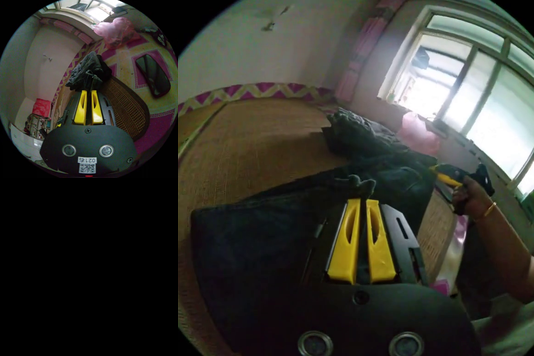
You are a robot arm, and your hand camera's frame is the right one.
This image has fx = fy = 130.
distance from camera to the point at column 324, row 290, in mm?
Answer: 42 millimetres
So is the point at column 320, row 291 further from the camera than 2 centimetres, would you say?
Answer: Yes
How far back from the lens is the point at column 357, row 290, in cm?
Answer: 4.2 centimetres
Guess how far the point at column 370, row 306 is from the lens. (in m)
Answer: 0.034 metres
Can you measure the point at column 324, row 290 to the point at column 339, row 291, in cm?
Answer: 0.7 centimetres
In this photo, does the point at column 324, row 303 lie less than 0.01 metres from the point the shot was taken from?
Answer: No
